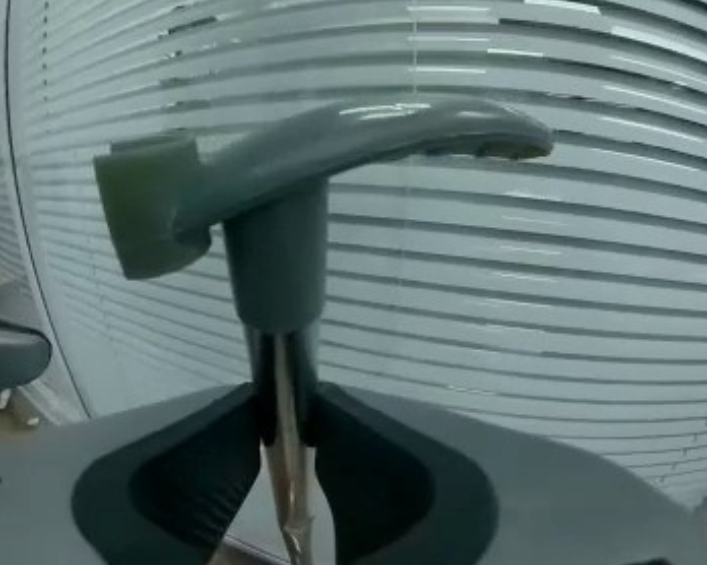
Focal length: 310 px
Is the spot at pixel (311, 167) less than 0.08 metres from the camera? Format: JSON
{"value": true}
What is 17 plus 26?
17 plus 26 is 43.
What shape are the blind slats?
Long, thin strips
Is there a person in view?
No, nobody is visible.
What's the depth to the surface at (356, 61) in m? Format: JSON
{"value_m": 0.162}
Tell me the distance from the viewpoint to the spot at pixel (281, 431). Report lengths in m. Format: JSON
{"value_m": 0.098}
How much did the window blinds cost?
I can't tell the price of the blinds from the photo.
